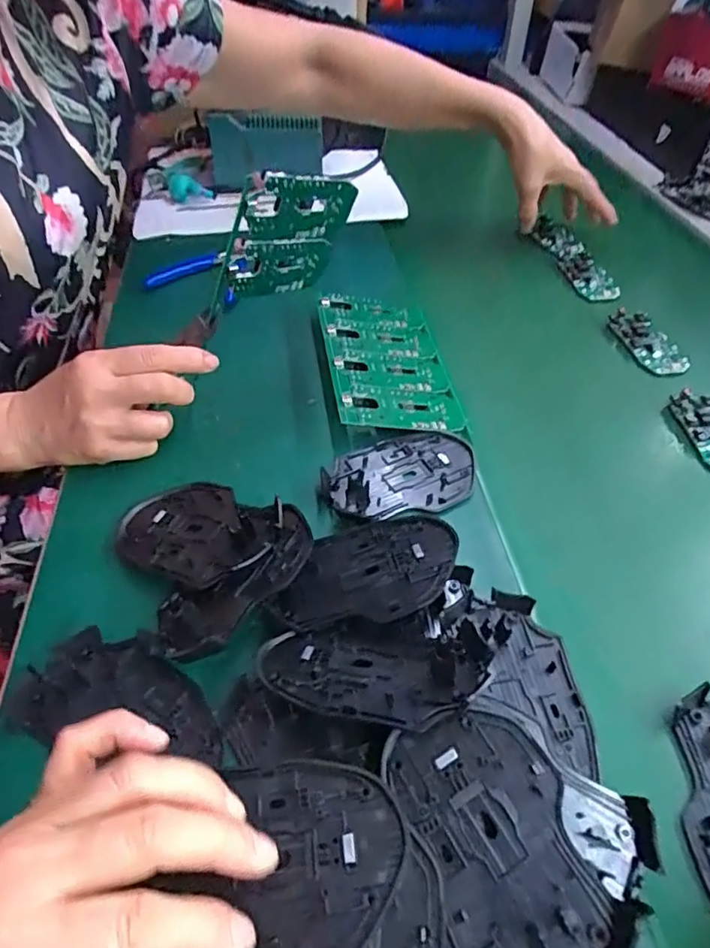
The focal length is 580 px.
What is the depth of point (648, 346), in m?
0.545
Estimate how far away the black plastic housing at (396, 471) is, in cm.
41.4
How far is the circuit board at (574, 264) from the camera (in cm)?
66.0
